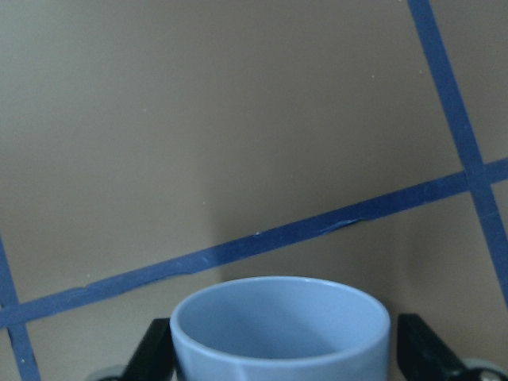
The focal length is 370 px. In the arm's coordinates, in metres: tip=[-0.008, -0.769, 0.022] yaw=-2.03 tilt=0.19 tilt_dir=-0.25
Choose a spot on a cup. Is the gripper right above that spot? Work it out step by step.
Cup: at (262, 329)
Spot straight below the gripper: (283, 324)
Error right in the picture ≈ -0.010 m
Error up in the picture ≈ -0.003 m
Picture right, in the arm's axes = (cos(yaw), sin(yaw)) = (cos(-2.03), sin(-2.03)) = (-0.443, -0.896)
Picture up, in the arm's axes = (-sin(yaw), cos(yaw)) = (0.896, -0.443)
Move = error right × picture right + error up × picture up = -0.010 × (-0.443, -0.896) + (-0.003) × (0.896, -0.443) = (0.002, 0.010) m
Goal = tip + move = (-0.008, -0.769) + (0.002, 0.010) = (-0.006, -0.759) m
Distance to move = √(0.002² + 0.010²) = 0.010 m
Lined up (within 0.02 m)? 0.010 < 0.02, so yes
